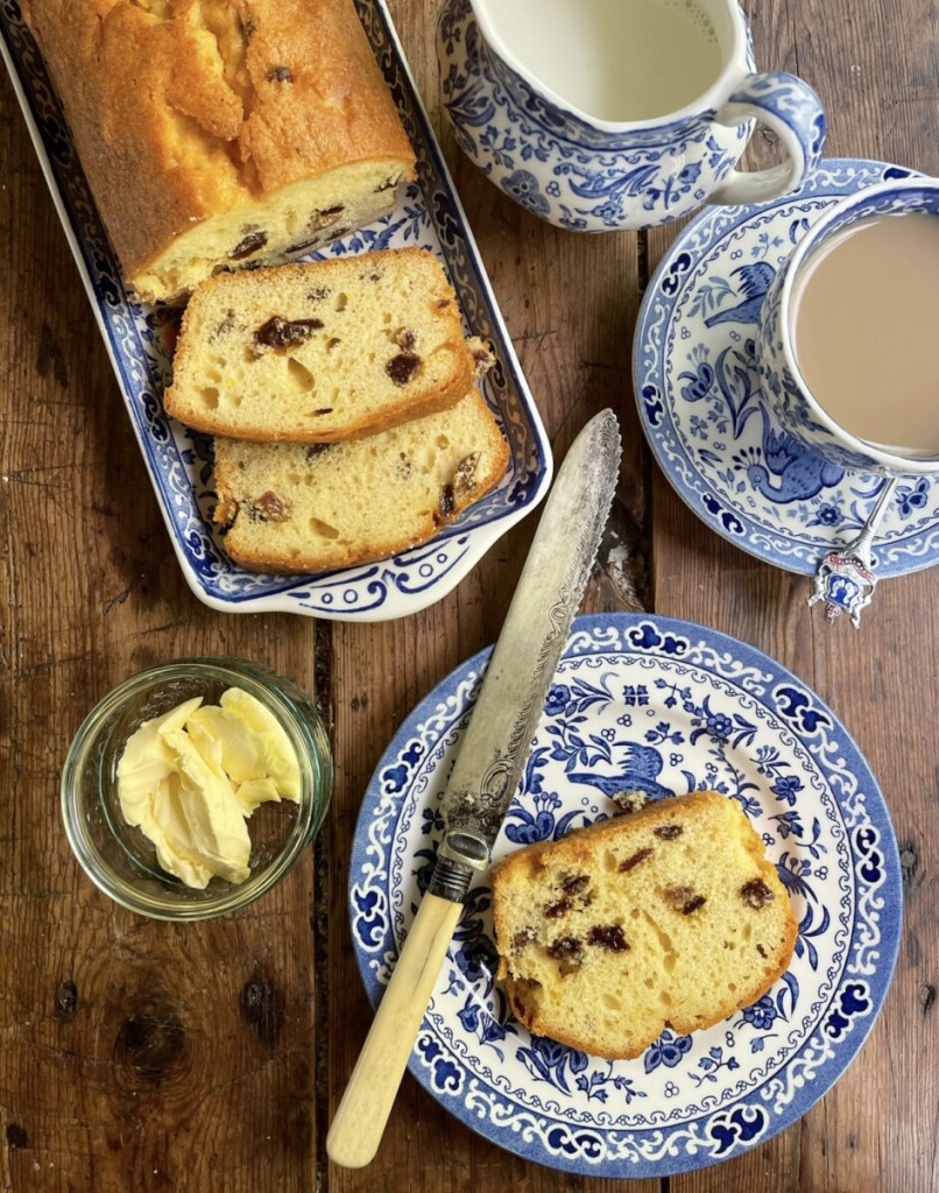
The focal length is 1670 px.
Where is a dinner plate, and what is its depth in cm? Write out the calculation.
Position in the image: (564, 785)
Edge pixels: (579, 1172), (707, 633)
Span in the image = sqrt((707 - 579)^2 + (1172 - 633)^2) = 554 px
Physical span: about 19.2 cm
Distance = focal length * physical span / span in the image = 1670 * 19.2 / 554 = 57.9 cm
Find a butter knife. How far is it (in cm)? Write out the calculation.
Position in the image: (487, 768)
Edge pixels: (350, 1162), (612, 416)
Span in the image = sqrt((612 - 350)^2 + (1162 - 416)^2) = 791 px
Physical span: about 27.0 cm
Distance = focal length * physical span / span in the image = 1670 * 27.0 / 791 = 57.0 cm
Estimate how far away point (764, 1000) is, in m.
0.581
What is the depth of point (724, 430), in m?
0.579
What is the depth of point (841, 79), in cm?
60.3
